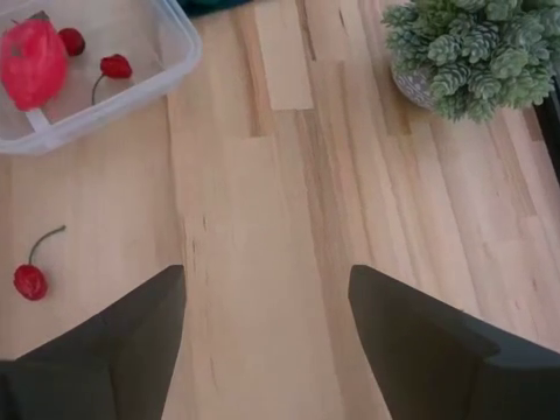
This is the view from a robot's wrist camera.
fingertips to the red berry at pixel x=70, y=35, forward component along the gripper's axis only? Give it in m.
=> 0.249 m.
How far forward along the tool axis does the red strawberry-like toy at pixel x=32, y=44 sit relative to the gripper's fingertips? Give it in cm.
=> 20.0 cm.
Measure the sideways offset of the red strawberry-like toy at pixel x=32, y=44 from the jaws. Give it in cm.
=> 15.9 cm left.
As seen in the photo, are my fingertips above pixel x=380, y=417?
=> Yes.
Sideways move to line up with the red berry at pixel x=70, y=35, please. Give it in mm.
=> 150 mm left.
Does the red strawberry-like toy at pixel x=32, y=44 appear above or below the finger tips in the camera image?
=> Above.
